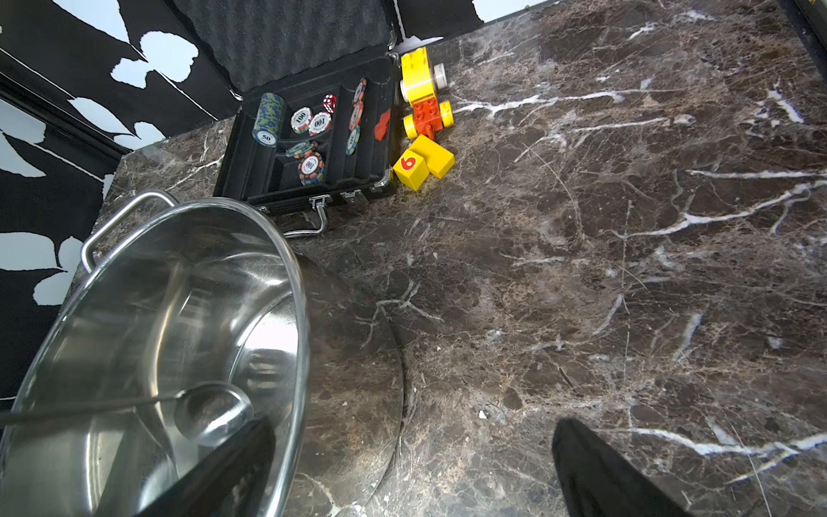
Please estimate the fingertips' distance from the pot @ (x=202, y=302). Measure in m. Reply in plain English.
The fingertips are 0.301 m from the pot @ (x=202, y=302).
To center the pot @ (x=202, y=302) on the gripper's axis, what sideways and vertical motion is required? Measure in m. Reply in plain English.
The in-plane displacement from the gripper axis to the pot @ (x=202, y=302) amounts to 0.219 m left and 0.080 m down.
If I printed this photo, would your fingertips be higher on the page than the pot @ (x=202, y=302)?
No.
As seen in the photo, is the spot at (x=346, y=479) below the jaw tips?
Yes.
